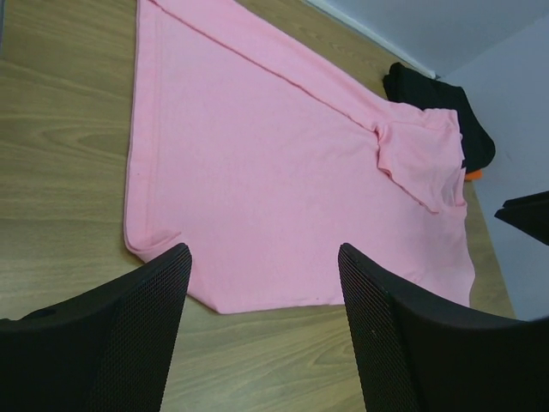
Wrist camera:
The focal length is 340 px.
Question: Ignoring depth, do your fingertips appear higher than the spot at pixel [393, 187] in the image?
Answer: No.

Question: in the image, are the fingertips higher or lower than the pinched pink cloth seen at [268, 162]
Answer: Lower.

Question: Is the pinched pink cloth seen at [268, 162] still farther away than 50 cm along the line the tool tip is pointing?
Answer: No.

